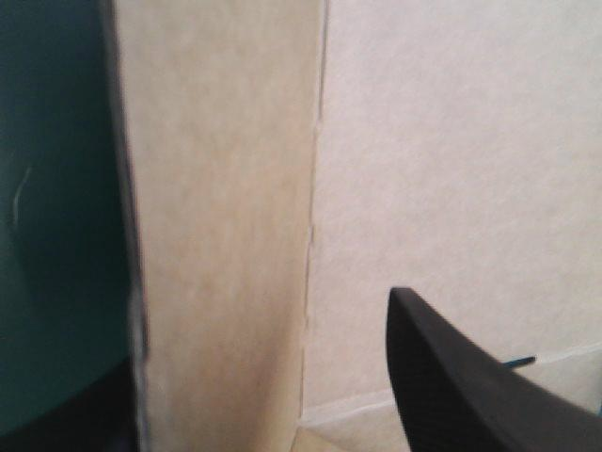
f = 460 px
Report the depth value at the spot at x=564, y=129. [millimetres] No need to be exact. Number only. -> 194
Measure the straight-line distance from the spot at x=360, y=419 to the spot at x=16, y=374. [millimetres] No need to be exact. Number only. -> 133
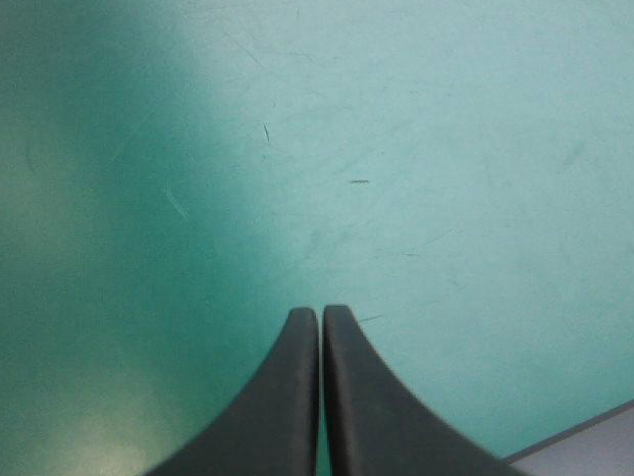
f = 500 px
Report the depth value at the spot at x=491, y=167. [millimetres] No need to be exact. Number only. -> 231
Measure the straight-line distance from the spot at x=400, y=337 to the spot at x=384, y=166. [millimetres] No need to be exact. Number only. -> 78
